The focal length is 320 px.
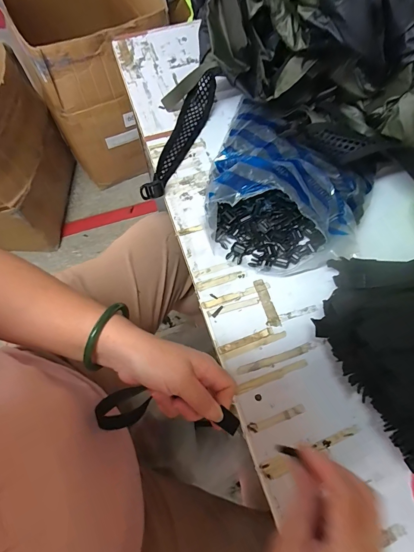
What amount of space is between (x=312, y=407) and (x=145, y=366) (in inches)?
8.59

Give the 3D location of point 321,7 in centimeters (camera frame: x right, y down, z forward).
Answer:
(12.4, -29.1, 35.2)

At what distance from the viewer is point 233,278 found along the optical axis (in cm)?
45.3

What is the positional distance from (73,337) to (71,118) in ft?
3.093

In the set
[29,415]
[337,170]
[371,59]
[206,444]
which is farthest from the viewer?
[206,444]

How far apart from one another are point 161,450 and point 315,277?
379 millimetres

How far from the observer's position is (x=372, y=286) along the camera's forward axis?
335mm

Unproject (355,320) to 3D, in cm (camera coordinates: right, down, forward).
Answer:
(15.7, 4.7, 34.3)

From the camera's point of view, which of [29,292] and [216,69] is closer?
[29,292]

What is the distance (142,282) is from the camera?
53.4cm

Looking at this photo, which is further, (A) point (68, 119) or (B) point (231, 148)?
(A) point (68, 119)

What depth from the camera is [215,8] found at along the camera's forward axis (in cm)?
49.7

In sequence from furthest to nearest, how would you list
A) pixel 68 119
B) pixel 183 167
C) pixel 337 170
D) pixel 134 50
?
pixel 68 119 > pixel 134 50 > pixel 183 167 > pixel 337 170

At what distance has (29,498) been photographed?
21.6 centimetres

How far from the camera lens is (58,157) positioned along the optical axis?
1.231m

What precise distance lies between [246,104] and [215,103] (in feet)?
0.232

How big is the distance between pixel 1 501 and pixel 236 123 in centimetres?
50.7

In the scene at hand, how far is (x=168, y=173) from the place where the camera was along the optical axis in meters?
0.512

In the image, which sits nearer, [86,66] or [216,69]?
[216,69]

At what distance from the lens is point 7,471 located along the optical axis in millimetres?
210

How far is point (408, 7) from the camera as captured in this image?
347 millimetres

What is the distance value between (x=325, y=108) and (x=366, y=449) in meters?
0.448

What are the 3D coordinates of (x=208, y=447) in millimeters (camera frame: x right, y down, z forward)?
(3, 469, 887)
